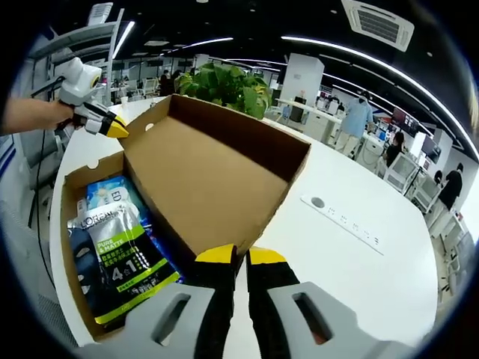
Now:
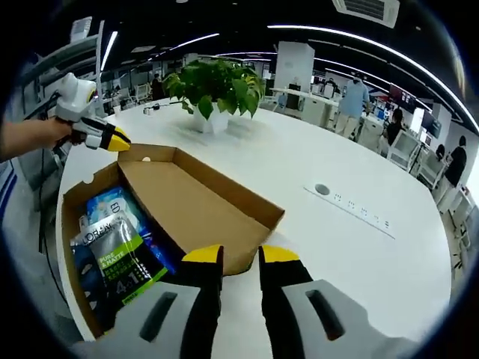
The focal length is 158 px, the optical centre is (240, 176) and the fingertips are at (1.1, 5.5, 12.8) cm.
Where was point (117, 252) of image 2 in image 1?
[116, 239]
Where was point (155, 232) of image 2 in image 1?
[155, 225]
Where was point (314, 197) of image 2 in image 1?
[309, 209]
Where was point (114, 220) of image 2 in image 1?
[116, 208]
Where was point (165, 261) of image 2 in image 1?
[163, 252]
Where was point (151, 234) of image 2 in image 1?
[151, 226]
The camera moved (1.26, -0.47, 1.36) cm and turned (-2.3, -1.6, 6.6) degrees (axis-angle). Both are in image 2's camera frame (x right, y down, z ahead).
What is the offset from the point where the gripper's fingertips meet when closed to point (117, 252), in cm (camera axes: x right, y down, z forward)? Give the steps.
Same point in image 1: (116, 239)
Lens distortion: too large to triangulate
Estimated depth ≈ 13.5 cm
Right of the camera ≈ -15.4 cm
Down from the camera ≈ 9.4 cm
From the fingertips = (right, down, depth) − fingertips = (-15.4, 9.4, 13.5) − (1.1, 5.5, 12.8) = (-16.5, 3.9, 0.7) cm
If I closed now, would that point be between the fingertips? no
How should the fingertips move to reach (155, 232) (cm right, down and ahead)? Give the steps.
Same point in image 1: (155, 225)
Lens distortion: too large to triangulate
Estimated depth ≈ 18.9 cm
Right of the camera ≈ -12.0 cm
Down from the camera ≈ 7.9 cm
From the fingertips = (right, down, depth) − fingertips = (-12.0, 7.9, 18.9) − (1.1, 5.5, 12.8) = (-13.1, 2.4, 6.1) cm
If I closed now, would that point be between the fingertips? no
